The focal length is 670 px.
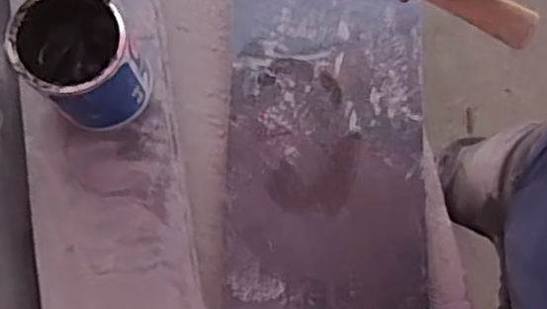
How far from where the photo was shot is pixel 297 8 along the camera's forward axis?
2.599ft

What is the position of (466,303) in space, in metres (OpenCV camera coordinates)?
(0.212, 0.163, 0.714)

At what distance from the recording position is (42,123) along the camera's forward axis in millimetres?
703

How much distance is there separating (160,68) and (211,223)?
18.1 cm

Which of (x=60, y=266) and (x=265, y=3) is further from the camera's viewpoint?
(x=265, y=3)

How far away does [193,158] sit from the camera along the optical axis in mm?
775

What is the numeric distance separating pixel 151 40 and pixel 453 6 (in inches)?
13.39

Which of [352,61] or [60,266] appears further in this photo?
[352,61]

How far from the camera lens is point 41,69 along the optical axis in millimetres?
673

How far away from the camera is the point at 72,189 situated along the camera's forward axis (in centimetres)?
69.6

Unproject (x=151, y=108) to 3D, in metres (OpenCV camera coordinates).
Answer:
(-0.126, -0.048, 0.714)

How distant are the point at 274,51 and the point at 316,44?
0.049 meters

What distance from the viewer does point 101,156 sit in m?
0.704

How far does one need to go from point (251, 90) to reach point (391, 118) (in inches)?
6.42

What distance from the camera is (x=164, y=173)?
2.282 feet

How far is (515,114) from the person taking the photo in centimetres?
157.2

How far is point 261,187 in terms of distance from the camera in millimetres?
742

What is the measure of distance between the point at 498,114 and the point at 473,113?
0.060 metres

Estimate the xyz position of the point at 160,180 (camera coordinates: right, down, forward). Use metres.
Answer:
(-0.114, 0.027, 0.694)
